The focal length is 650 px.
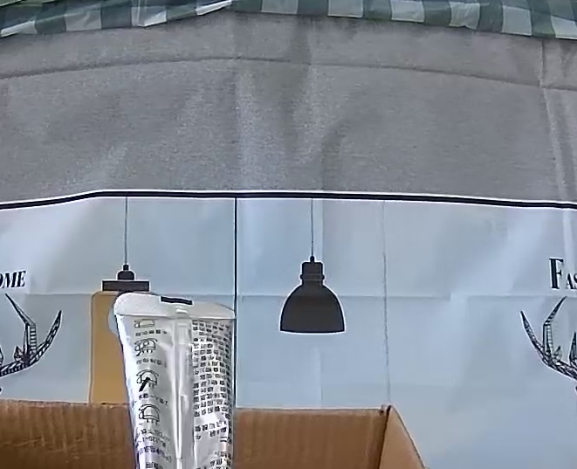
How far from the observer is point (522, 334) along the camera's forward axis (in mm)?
581

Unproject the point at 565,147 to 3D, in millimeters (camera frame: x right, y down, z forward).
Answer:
(282, -98, 622)

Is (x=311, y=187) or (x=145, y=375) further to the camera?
(x=311, y=187)

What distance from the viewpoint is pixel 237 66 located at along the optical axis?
0.59 metres

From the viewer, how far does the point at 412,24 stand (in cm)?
61.4

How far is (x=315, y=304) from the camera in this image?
1.912ft

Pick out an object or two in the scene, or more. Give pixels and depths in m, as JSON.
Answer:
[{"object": "deer-print cloth", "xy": [281, 297], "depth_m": 0.582}]

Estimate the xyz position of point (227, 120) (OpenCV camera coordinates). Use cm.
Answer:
(-5.3, -10.4, 58.7)

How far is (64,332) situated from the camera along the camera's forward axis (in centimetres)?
55.1

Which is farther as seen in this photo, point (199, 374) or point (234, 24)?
point (234, 24)

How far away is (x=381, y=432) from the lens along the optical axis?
0.34 metres

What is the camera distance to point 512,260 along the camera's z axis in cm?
59.8

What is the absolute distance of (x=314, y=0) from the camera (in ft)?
1.93

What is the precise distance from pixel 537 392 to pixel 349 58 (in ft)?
1.16

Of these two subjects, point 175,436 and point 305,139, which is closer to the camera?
point 175,436

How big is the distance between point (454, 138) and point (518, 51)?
0.13 metres

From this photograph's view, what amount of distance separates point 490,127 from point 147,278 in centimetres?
35.7

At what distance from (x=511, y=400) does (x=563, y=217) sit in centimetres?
18.8
